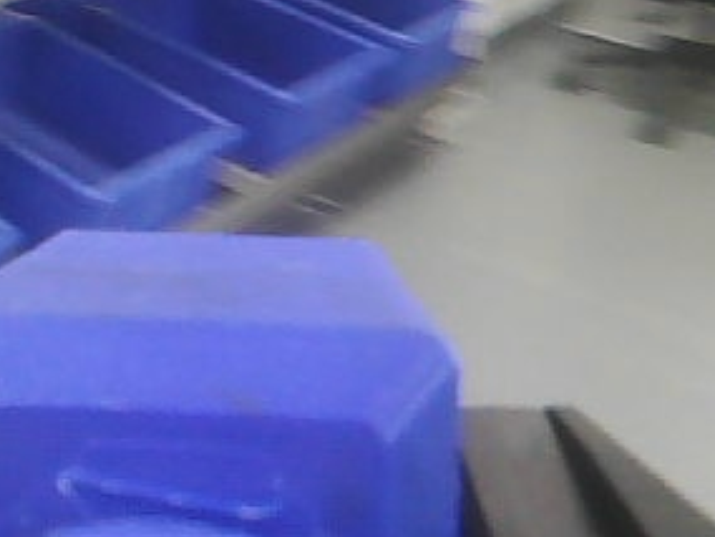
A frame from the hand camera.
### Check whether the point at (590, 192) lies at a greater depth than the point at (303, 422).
yes

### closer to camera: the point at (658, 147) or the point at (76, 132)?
The point at (76, 132) is closer to the camera.

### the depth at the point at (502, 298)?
225 centimeters, roughly.

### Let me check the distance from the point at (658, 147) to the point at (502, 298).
Just about 89 centimeters.

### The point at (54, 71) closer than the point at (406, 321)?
no

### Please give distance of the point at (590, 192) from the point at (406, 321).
Best guess: 264 centimeters.

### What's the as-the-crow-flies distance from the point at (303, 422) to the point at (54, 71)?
Approximately 199 centimeters.

